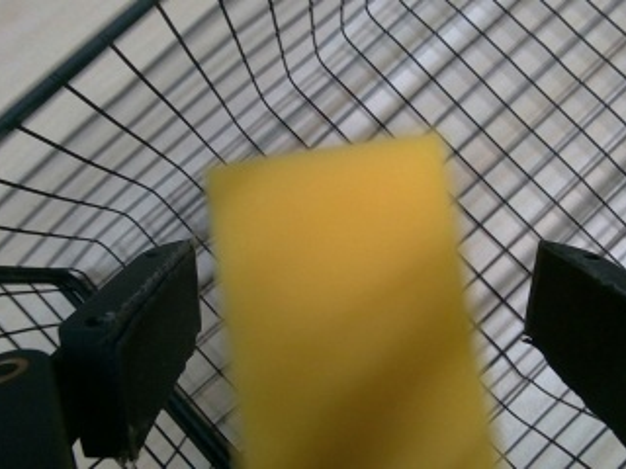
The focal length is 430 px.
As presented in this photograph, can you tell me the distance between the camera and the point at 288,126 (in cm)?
15.9

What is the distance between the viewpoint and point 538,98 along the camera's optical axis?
0.157 metres

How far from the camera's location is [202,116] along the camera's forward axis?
0.160m

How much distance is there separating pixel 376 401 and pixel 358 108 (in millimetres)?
104

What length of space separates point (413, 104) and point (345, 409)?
0.362ft

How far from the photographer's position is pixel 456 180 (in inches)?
6.10

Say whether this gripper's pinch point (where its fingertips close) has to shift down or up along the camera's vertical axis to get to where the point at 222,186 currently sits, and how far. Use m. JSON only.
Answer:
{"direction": "up", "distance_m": 0.021}

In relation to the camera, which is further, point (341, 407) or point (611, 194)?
point (611, 194)

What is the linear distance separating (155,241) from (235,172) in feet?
0.181

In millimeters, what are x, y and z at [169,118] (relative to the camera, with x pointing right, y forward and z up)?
(-54, 161, 44)

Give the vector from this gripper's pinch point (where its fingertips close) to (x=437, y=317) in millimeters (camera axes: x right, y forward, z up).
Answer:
(20, 0, -15)

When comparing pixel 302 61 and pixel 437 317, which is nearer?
pixel 437 317

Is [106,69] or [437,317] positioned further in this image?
[106,69]

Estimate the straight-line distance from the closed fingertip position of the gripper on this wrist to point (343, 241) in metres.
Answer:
0.008

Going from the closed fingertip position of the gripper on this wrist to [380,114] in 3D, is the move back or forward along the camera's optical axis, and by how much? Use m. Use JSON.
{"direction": "forward", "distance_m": 0.045}

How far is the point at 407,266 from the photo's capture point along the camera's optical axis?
11.6 centimetres

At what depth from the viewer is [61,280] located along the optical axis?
147 mm

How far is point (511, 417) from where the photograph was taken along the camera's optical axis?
0.483 ft

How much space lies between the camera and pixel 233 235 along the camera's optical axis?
11.7cm

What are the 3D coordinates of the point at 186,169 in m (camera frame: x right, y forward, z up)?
(-0.047, 0.159, 0.024)

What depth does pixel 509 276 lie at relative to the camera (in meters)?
0.151

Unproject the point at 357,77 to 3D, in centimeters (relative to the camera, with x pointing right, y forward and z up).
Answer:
(1.7, 16.0, 6.0)

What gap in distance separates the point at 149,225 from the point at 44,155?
0.050 metres

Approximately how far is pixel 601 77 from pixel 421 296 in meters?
0.118

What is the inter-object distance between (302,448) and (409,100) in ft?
0.403
